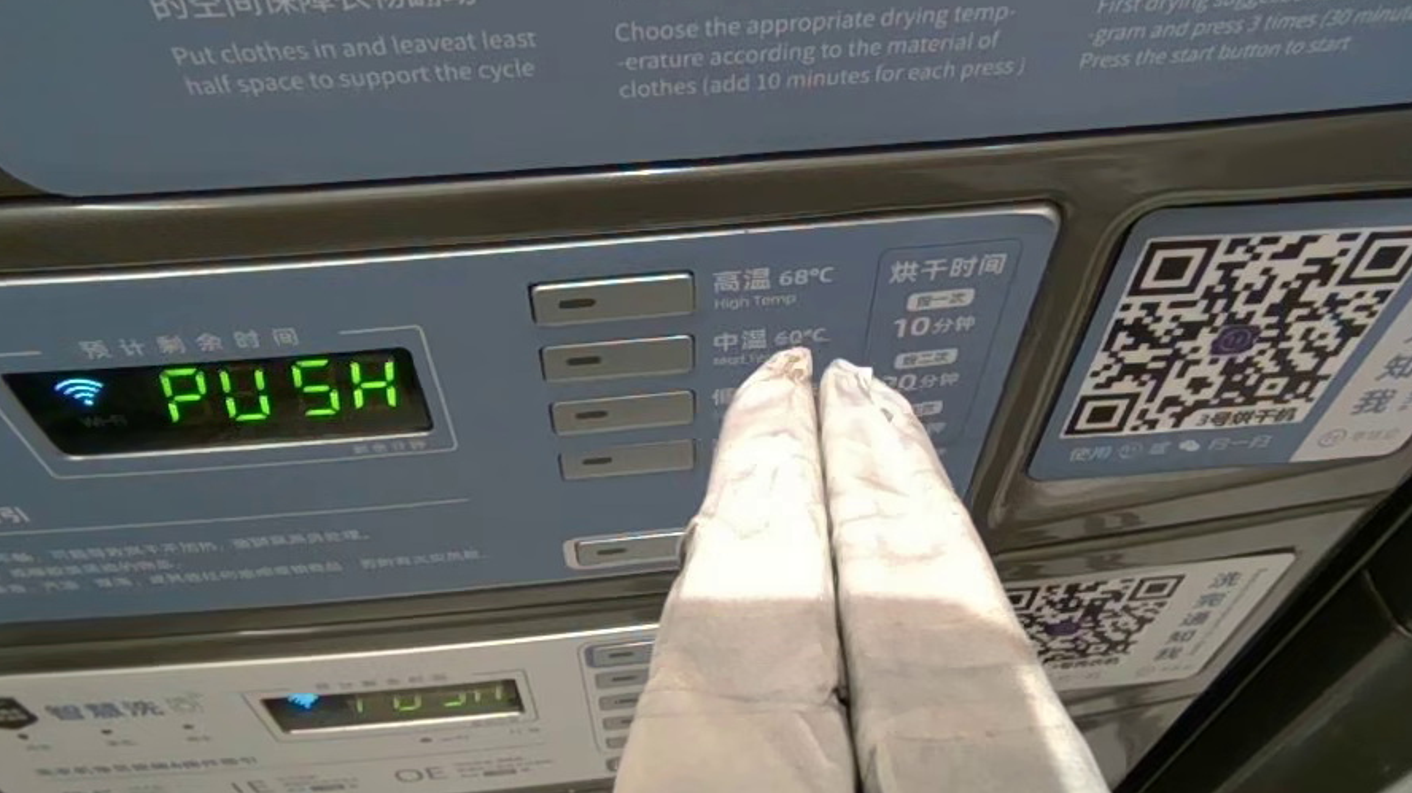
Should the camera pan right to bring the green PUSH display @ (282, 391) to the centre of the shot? no
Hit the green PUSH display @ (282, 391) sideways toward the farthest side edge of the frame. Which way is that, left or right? right
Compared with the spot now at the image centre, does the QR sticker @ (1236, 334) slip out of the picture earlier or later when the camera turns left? earlier
